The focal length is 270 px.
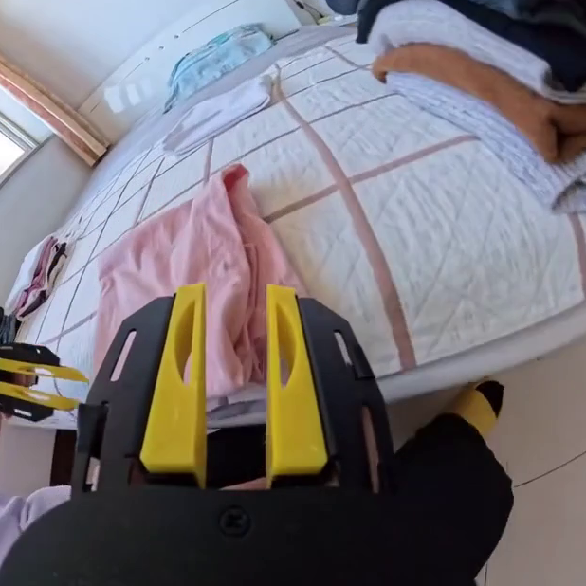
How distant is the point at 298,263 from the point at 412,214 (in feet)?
0.31

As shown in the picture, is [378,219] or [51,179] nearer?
[378,219]

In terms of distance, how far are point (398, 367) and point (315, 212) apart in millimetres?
142

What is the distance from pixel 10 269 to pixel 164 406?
1528 mm

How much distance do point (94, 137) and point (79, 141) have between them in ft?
0.38

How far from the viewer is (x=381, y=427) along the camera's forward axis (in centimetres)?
6.9

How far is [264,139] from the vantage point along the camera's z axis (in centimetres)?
35.9

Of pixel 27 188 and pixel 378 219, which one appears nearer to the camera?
pixel 378 219

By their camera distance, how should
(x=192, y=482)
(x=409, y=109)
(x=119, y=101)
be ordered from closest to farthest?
(x=192, y=482) < (x=409, y=109) < (x=119, y=101)

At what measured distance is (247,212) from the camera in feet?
0.76

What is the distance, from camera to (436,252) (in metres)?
0.17

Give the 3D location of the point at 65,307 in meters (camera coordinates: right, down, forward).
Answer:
(-0.435, 0.017, 0.390)

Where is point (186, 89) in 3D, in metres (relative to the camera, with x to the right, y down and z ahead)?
(-0.527, -1.158, 1.174)

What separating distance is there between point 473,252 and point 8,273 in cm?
160.9

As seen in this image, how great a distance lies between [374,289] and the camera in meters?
0.18

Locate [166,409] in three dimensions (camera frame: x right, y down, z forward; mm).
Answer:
(-34, 31, 62)

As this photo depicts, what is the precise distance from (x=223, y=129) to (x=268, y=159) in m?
0.25

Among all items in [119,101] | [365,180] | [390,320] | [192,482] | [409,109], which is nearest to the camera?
[192,482]

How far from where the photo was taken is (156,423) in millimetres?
58

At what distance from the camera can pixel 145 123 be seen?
129.8 centimetres

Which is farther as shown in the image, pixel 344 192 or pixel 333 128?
pixel 333 128

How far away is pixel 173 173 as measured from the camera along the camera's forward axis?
18.16 inches

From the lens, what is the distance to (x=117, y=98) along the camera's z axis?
137.3 centimetres
